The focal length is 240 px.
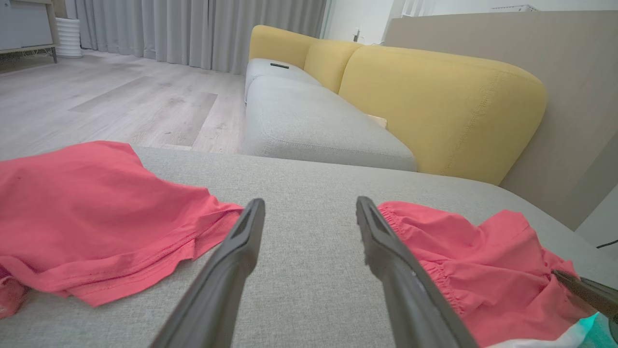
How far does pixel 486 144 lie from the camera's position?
2.419 feet

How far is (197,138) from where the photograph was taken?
1313 mm

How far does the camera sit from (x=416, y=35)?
1.41m

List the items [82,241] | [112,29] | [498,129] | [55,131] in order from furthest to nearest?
[112,29], [55,131], [498,129], [82,241]

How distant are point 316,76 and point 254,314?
224.9 cm

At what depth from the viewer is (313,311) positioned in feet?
0.67

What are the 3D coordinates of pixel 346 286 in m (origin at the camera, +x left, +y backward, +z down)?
(-0.037, -0.232, 0.102)

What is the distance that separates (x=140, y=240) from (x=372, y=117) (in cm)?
114.9

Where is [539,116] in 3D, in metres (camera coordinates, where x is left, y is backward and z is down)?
(-0.736, -0.721, -0.218)

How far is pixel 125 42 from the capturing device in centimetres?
293.9

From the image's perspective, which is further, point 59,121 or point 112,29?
point 112,29

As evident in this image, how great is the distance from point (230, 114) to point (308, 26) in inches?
93.90

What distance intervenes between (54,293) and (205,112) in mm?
1752

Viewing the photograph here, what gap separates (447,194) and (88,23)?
4.28m

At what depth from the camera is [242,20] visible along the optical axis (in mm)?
3118

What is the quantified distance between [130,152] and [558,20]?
1235 millimetres

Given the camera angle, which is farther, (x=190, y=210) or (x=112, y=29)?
(x=112, y=29)

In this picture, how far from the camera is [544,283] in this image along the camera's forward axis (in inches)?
10.38

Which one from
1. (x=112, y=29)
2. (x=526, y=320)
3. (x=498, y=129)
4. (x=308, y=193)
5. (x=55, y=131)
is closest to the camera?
(x=526, y=320)

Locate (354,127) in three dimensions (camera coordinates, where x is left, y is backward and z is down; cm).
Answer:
(-16.0, -83.3, -20.2)

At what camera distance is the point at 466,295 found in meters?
0.21

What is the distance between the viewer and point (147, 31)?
115.79 inches
